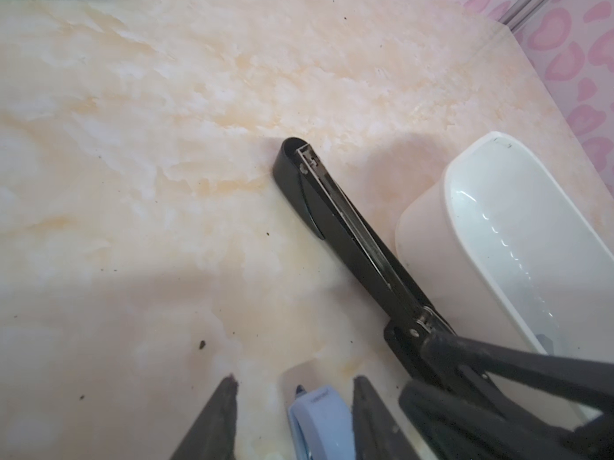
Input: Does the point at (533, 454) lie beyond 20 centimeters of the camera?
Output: no
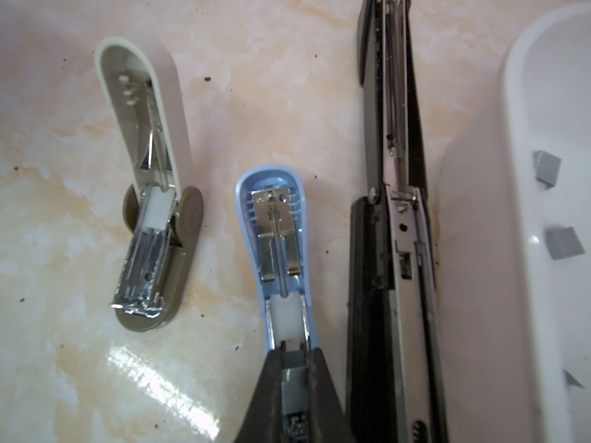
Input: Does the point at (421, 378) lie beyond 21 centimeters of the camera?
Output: no
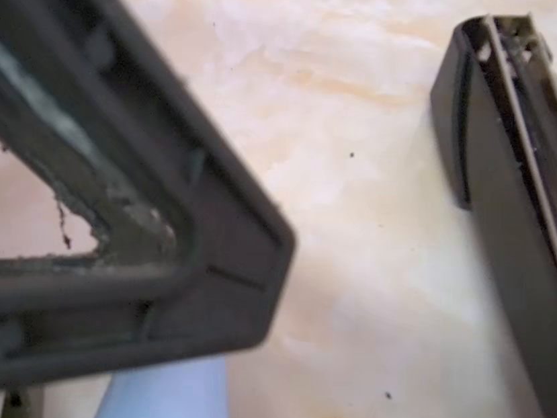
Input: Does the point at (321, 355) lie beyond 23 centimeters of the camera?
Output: no
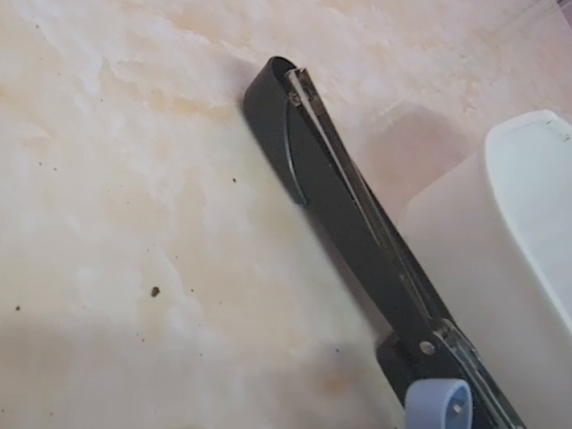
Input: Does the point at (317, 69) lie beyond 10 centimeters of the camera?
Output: yes
